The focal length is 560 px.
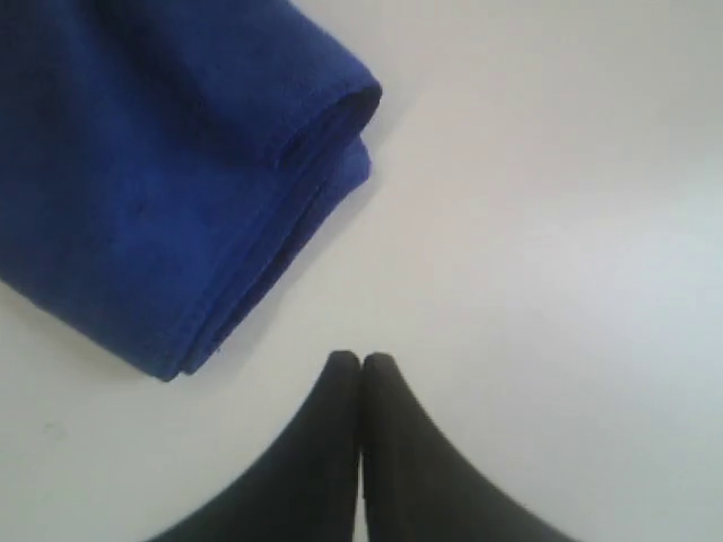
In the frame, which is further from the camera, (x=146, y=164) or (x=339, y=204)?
(x=339, y=204)

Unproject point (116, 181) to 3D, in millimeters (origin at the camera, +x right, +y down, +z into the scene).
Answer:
(-81, -22, 187)

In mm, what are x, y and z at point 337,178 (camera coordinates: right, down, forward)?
(-9, -27, 222)

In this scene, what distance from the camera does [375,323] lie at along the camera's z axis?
22.0 cm

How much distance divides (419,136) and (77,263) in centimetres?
14.0

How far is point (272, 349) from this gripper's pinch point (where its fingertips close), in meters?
0.094

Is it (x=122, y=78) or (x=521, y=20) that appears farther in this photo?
(x=521, y=20)

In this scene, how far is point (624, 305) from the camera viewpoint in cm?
25.1

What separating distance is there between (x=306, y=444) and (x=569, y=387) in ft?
0.617

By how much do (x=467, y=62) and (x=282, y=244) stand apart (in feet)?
0.388

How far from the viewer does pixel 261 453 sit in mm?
202

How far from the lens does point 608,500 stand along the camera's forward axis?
0.234 metres

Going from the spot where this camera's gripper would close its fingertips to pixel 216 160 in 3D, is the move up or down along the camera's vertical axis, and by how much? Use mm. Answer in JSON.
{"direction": "up", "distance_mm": 62}

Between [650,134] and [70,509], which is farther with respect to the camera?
[650,134]

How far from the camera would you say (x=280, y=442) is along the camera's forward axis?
0.265ft

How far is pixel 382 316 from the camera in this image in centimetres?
22.1

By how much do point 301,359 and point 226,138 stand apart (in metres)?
0.086

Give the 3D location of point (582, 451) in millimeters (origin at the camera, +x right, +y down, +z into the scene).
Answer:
(93, 86, 235)

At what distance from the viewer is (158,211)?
0.190 m

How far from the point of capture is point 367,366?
0.108 metres

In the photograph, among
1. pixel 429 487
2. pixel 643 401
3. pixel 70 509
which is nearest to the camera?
pixel 429 487

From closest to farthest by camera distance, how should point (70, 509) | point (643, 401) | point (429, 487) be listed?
point (429, 487) → point (70, 509) → point (643, 401)

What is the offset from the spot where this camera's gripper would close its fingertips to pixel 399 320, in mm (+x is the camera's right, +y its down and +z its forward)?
(16, -2, 103)

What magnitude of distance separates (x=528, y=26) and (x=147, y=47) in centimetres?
16.9

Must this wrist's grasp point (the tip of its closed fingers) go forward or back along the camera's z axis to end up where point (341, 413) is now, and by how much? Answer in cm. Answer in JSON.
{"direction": "back", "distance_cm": 3.1}

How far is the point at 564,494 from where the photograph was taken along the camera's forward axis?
0.230m
